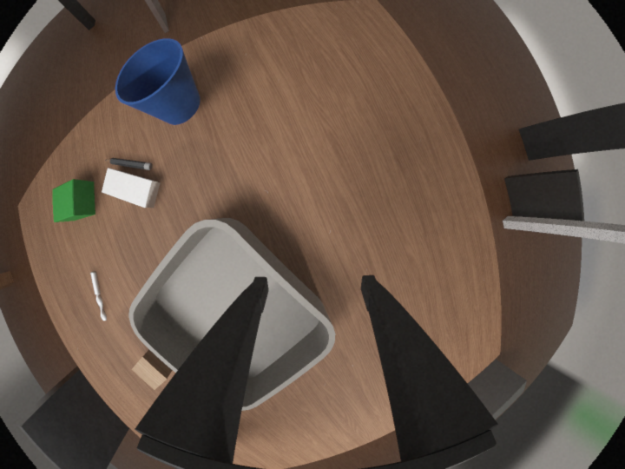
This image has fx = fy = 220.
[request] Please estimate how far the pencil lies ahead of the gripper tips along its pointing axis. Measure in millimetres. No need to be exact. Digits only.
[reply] 148
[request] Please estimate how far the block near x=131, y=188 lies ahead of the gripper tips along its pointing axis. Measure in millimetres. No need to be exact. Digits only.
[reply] 125
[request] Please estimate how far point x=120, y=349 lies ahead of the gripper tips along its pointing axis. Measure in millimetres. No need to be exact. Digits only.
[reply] 54
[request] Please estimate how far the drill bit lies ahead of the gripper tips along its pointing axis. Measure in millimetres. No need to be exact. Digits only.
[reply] 78
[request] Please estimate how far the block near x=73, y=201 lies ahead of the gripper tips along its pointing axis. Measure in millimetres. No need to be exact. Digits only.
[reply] 84
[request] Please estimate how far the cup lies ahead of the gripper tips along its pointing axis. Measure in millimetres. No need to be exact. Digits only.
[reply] 142
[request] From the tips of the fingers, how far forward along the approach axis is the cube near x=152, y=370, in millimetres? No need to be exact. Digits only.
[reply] 26
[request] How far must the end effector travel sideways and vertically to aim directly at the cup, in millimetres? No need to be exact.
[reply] left: 203 / up: 187
